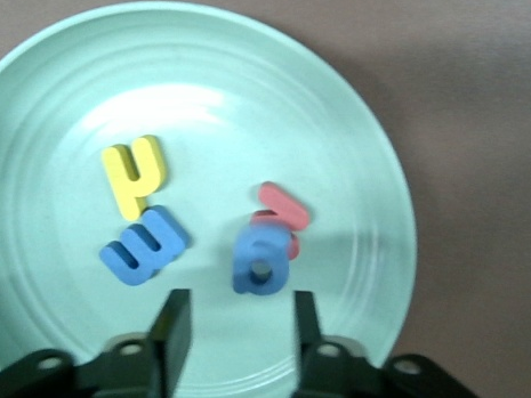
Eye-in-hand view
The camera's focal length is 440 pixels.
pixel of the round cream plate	Round cream plate not visible
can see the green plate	Yes
